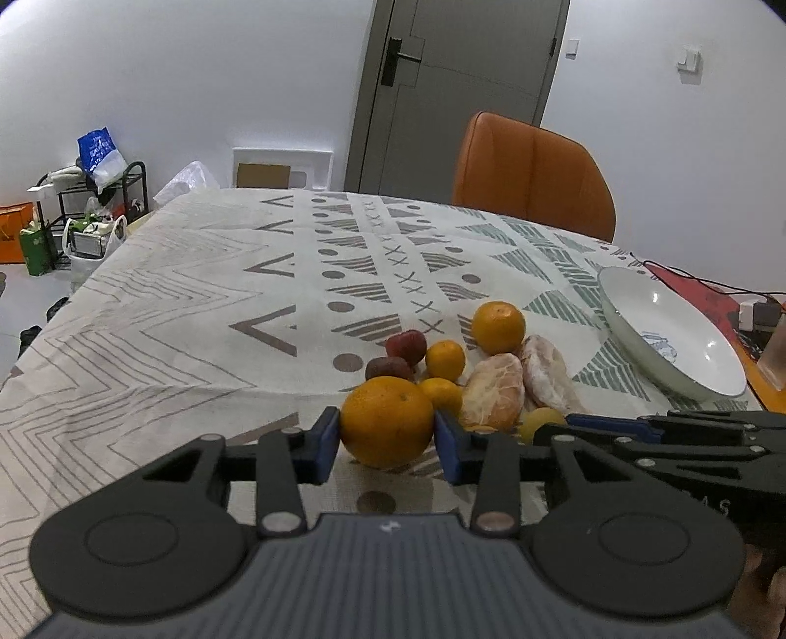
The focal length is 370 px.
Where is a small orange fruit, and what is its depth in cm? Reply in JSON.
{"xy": [497, 329], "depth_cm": 23.5}
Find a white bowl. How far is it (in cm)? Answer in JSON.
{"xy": [659, 327], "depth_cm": 33.2}
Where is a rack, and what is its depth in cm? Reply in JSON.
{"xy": [135, 171], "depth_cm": 128.7}
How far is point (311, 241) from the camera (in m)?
0.330
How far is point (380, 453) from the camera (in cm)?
13.2
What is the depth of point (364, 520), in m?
0.060
